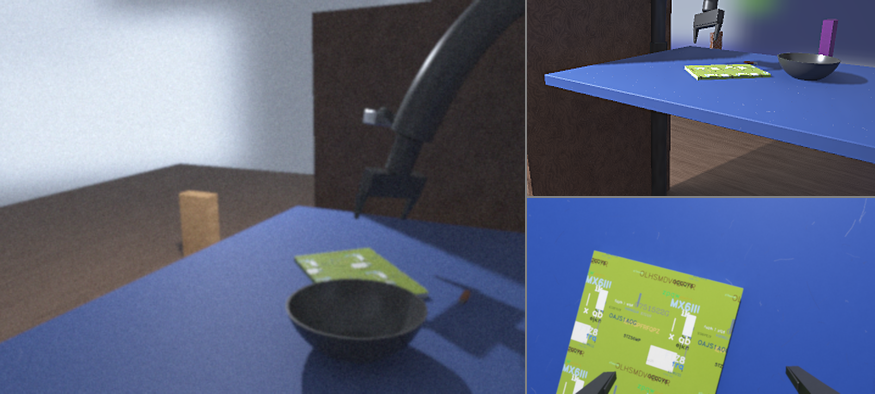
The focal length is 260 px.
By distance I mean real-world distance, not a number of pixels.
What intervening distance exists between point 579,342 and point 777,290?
20.0 centimetres

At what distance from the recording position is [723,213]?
9.96 inches

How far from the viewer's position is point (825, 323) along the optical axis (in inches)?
9.13

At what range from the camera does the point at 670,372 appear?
24.6 centimetres

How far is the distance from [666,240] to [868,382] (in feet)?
0.729

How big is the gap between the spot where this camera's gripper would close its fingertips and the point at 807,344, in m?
0.117

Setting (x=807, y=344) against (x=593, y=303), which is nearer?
(x=807, y=344)

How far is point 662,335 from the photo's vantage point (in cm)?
24.9

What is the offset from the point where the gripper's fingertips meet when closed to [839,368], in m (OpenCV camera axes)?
(0.120, 0.015, 0.064)

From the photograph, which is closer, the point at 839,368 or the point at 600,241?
the point at 839,368

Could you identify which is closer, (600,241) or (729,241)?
(729,241)

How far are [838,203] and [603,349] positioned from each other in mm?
258

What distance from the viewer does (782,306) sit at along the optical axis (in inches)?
9.41

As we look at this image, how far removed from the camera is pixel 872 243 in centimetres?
22.8

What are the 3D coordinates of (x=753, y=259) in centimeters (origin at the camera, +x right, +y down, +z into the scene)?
(4.9, -3.4, 24.6)

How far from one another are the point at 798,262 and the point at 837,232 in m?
0.042

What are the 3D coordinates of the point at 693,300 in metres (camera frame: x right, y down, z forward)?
(-0.007, 0.004, 0.245)

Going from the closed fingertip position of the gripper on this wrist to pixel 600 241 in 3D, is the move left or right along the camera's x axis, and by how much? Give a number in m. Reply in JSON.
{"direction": "left", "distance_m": 0.106}

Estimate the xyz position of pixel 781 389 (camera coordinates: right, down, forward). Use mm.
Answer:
(72, 84, 236)

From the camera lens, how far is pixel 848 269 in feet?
0.756

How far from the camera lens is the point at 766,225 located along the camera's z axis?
0.245 metres

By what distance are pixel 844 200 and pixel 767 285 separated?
10.0 centimetres

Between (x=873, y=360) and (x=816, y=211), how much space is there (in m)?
0.138

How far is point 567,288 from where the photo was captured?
0.919 feet
